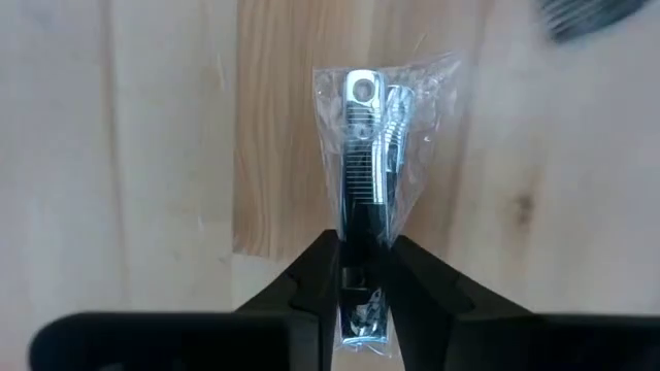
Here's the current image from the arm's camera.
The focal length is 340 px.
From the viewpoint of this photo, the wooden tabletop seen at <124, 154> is 122mm away.
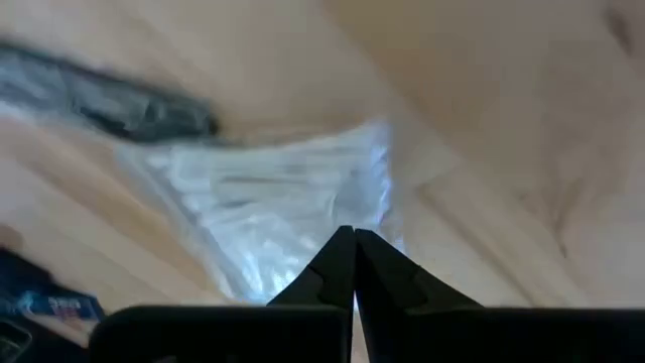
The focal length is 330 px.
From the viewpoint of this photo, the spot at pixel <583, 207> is 97mm away.
